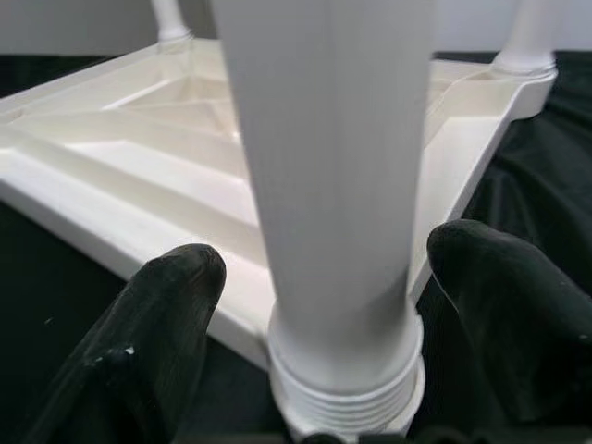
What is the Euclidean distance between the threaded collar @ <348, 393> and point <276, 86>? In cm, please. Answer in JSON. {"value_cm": 7.5}
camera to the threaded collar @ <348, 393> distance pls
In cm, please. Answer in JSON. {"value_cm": 9.2}
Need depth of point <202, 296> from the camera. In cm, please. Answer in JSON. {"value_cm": 8.1}
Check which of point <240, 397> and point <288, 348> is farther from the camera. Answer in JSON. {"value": "point <240, 397>"}
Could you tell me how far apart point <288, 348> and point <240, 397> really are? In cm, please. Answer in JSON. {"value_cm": 5.6}
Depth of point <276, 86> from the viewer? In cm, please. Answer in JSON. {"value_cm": 5.9}
